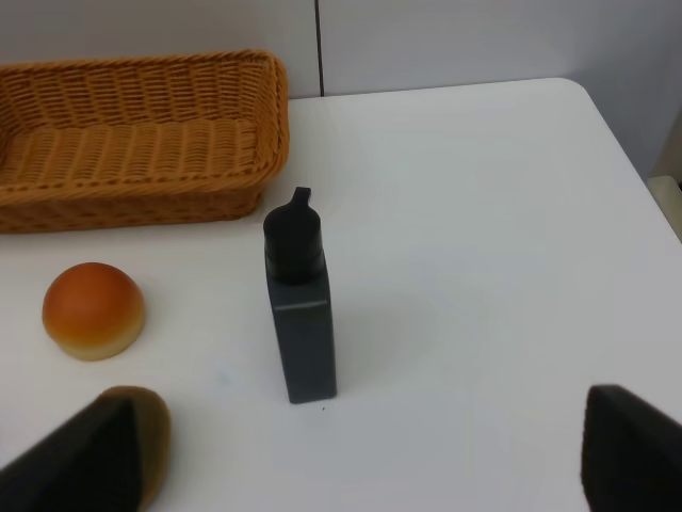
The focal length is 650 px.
1. Would the orange basket seen at column 140, row 140 be farther from the viewpoint than the pump bottle seen at column 301, row 321? (Y/N)
Y
2. How far away does the spot at column 503, row 147 sit from the point where this was shot (centimetres)? No need to be exact.
62 cm
3. How much further from the lens than the spot at column 547, row 414 is the spot at column 93, row 180 (centimetres)? No need to be exact.
8 cm
4. Please compute the straight-line distance between the spot at column 503, row 147 and the spot at column 62, row 147. [centimetres] No need to be exact.
42 cm
